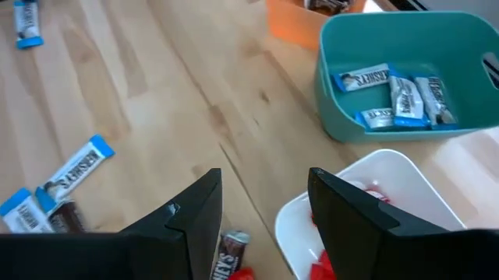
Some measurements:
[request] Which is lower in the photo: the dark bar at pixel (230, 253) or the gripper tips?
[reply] the dark bar at pixel (230, 253)
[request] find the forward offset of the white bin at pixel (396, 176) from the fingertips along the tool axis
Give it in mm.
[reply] approximately 118 mm
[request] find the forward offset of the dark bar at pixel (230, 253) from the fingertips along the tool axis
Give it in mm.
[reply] approximately 103 mm
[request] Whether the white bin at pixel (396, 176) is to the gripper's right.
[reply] yes
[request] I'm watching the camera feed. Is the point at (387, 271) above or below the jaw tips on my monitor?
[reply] below
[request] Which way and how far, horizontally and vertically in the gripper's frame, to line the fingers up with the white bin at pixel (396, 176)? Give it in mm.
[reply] 132 mm to the right, then 64 mm down
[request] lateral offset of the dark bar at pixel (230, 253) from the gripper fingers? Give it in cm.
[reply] 2.8 cm to the left
